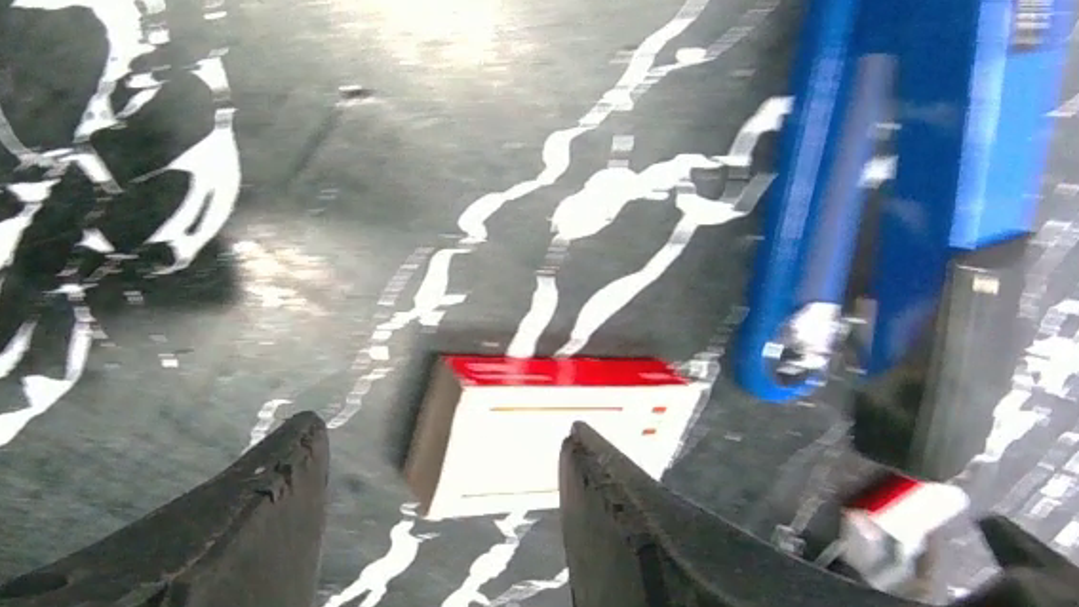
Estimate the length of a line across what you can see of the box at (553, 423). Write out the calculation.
Actual span ≈ 3.9 cm
Edges: (553, 358), (553, 507)
Span in the image = 507 − 358 = 149 px
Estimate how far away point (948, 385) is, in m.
0.185
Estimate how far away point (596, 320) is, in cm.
21.0
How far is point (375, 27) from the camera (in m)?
0.149
